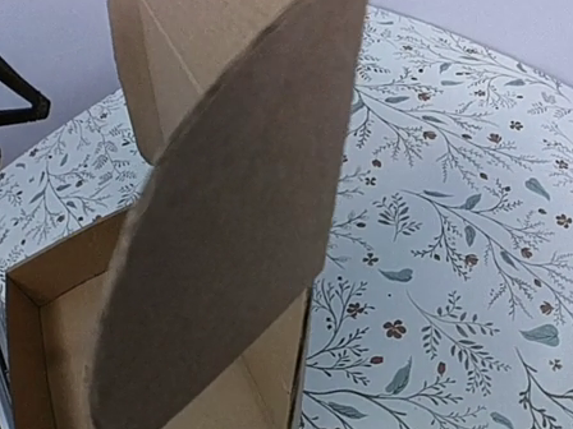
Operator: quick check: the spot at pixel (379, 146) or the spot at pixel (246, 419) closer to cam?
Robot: spot at pixel (246, 419)
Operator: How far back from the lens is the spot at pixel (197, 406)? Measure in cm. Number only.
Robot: 30.4
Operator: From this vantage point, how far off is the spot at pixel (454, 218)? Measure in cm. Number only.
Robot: 37.9
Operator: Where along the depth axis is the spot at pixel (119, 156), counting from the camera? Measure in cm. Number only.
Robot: 52.8
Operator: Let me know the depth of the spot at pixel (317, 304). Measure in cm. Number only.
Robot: 34.8
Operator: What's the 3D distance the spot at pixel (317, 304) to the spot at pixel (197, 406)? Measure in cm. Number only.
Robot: 12.6
